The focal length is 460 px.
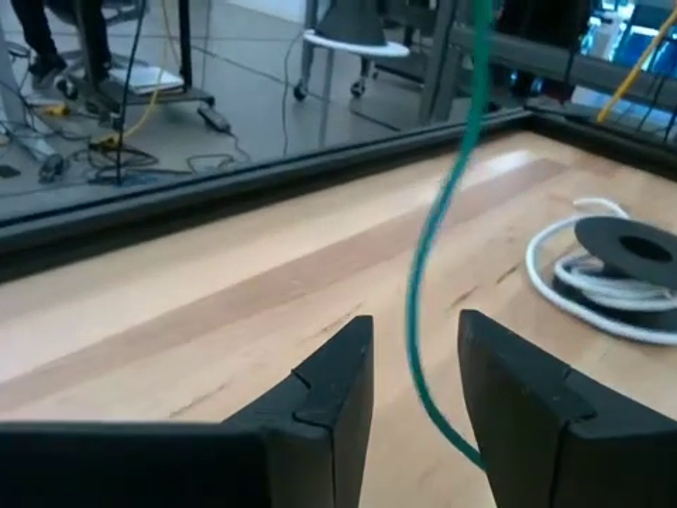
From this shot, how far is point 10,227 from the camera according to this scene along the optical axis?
18.8 cm

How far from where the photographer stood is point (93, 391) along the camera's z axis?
0.151m

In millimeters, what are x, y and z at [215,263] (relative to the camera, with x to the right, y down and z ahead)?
(-57, 4, 218)

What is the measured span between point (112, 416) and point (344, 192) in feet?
0.643

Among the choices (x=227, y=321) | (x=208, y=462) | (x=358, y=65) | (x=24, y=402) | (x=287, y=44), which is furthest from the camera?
(x=287, y=44)

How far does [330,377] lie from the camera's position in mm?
72

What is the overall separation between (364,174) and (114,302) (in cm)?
19.0

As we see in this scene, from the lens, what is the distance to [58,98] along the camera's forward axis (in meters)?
2.638

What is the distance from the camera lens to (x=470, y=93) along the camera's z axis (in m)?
2.534

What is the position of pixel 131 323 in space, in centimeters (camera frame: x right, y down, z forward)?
(-7.8, 2.6, 17.8)

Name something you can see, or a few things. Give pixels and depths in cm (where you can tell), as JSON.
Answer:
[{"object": "black spool", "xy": [625, 268], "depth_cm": 19.4}, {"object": "green cord", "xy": [418, 268]}]

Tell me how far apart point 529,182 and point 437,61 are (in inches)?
92.31

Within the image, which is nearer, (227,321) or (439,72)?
(227,321)

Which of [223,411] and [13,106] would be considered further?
[13,106]

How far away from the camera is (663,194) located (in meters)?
0.385

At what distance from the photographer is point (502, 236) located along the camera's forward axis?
10.87 inches

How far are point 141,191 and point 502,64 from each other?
226.7 cm

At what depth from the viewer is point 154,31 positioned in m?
3.335
